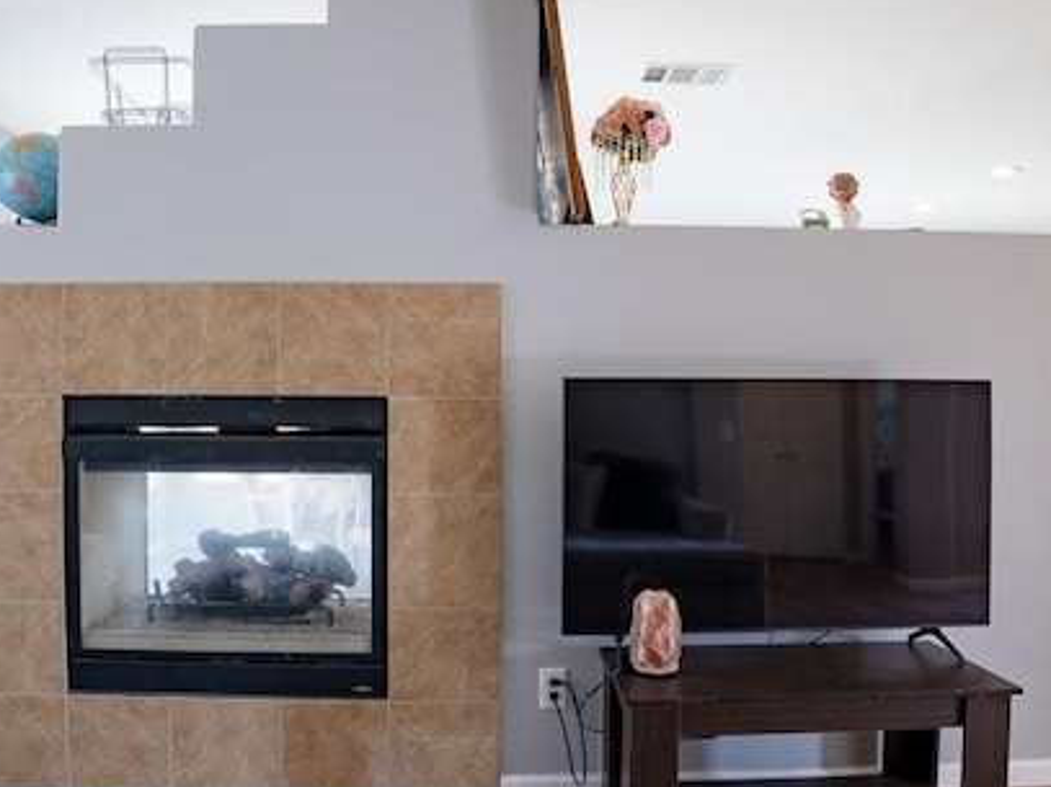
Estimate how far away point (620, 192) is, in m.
2.930
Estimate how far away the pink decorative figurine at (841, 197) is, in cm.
319.7
